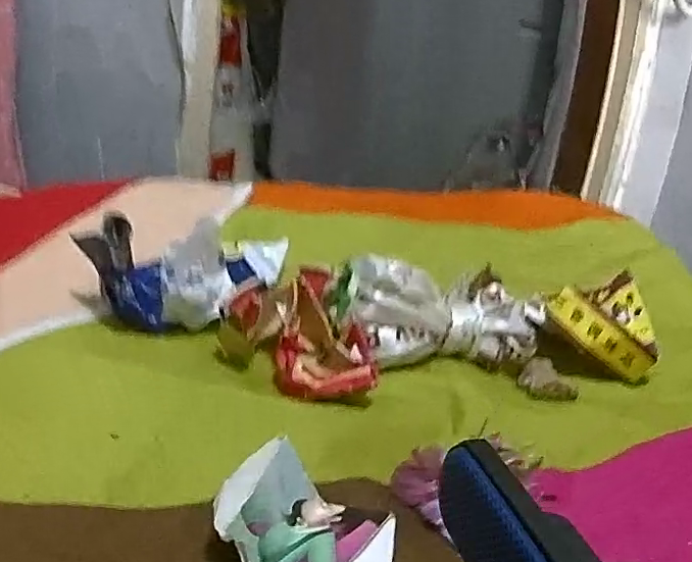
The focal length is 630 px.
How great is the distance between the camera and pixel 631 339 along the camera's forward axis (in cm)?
27.6

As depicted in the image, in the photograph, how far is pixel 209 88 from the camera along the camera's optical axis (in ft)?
2.420

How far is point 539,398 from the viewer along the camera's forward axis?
0.891ft

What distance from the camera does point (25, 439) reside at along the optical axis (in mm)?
174

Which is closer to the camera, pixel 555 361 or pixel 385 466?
pixel 385 466

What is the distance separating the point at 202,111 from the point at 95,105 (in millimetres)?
135

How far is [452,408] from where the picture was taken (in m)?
0.245

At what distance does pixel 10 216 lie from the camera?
32.8 cm

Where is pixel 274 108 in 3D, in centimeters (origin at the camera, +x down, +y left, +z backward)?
(-45.9, 18.1, -162.5)

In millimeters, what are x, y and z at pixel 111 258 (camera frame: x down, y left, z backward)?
(-8, 88, -225)

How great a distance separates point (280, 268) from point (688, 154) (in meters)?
0.962

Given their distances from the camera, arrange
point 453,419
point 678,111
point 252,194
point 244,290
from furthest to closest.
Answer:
point 678,111 > point 252,194 > point 244,290 > point 453,419

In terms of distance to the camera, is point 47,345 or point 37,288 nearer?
point 47,345

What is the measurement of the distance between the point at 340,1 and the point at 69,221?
1.044 metres

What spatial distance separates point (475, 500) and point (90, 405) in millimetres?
142

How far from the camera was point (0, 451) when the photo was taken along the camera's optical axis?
0.167 meters

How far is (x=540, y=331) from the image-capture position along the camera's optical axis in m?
0.295

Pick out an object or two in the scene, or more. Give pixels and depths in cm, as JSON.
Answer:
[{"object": "blue-white wrapper", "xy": [177, 283], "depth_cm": 24.9}, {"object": "white printed paper scrap", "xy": [304, 543], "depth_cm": 17.1}, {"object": "silver foil wrapper", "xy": [442, 323], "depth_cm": 27.2}, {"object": "yellow wrapper", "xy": [610, 328], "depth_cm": 28.0}, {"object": "colourful cloth-covered table", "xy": [64, 425], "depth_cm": 18.4}, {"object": "red wrapper", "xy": [309, 344], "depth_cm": 24.2}]
